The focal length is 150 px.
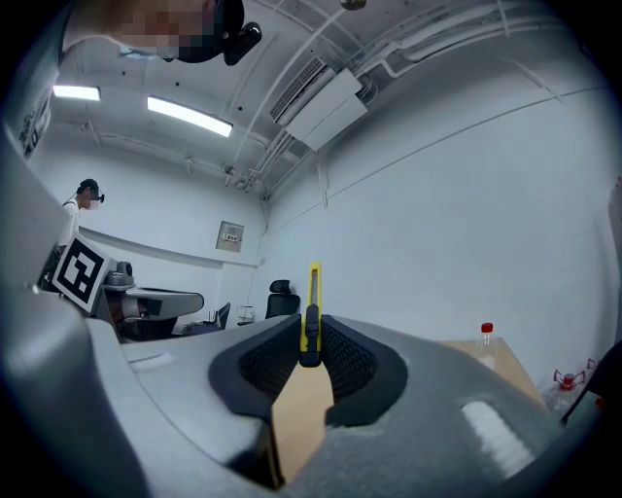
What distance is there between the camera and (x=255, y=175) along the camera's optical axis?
2403 millimetres

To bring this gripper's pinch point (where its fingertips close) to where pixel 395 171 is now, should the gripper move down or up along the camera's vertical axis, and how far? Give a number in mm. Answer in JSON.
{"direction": "up", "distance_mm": 646}

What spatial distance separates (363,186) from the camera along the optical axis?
1283 millimetres

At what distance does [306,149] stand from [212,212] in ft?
6.37

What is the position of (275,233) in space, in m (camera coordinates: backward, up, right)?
(-2.512, 0.163, -0.641)

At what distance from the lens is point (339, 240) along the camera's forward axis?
1385mm

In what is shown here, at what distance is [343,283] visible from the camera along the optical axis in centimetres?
124.9

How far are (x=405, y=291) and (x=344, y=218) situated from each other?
0.84m

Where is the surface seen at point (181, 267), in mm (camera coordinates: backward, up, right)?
(-1875, -397, -2098)

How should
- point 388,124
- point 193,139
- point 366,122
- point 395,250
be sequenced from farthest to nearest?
point 193,139
point 366,122
point 388,124
point 395,250

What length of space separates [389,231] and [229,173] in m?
2.35

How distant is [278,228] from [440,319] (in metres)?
2.37

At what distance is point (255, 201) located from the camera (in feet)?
9.37

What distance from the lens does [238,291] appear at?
2393mm

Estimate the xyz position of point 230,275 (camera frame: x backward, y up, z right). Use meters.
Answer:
(-2.369, -0.575, -1.439)

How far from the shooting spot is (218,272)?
2252 millimetres

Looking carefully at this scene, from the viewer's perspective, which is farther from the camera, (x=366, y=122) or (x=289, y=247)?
(x=289, y=247)

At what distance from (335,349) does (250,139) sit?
250.4 cm

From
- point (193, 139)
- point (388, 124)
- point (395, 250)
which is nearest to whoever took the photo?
point (395, 250)

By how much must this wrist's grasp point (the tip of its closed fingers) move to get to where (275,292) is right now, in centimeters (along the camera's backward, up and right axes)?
(-171.4, -58.4, -47.0)

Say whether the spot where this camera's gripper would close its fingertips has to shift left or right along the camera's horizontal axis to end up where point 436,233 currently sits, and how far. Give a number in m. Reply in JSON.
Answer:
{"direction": "right", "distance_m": 0.789}

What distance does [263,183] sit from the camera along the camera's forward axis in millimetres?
2650

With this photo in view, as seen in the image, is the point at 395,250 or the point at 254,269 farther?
the point at 254,269

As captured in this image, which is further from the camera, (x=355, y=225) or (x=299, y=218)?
(x=299, y=218)

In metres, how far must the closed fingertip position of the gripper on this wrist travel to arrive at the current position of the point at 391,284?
1.02

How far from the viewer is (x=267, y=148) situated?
195.7 centimetres

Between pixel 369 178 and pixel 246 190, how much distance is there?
242.0 centimetres
